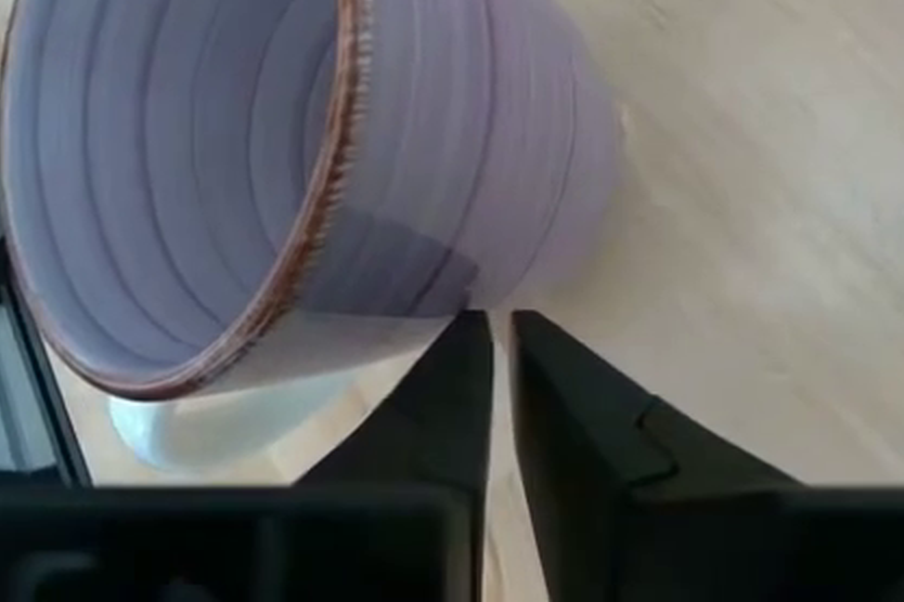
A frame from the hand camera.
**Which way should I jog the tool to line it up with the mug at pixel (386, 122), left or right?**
left

